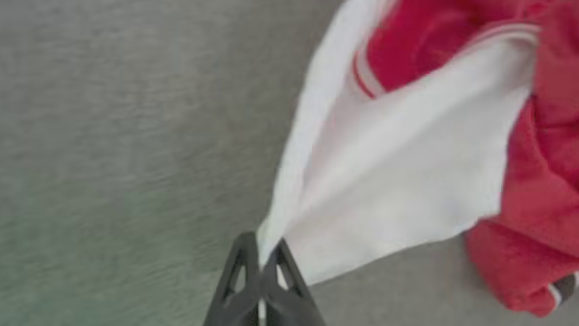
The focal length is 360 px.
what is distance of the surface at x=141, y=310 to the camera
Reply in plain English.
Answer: The camera is 13.0 centimetres from the surface at x=141, y=310.
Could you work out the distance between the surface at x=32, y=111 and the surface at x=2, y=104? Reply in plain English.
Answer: Roughly 1.0 centimetres.
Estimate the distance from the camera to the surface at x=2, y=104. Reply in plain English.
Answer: 12.4 centimetres from the camera.
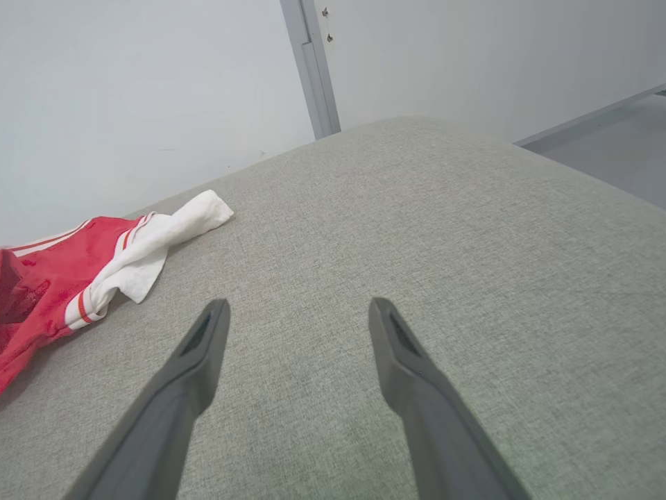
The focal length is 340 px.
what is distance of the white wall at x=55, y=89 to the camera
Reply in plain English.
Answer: The camera is 43.3 centimetres from the white wall at x=55, y=89.
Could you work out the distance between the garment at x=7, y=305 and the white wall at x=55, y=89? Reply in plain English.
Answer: Roughly 36.8 centimetres.
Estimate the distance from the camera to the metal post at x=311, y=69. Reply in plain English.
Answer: 61.2 centimetres from the camera.
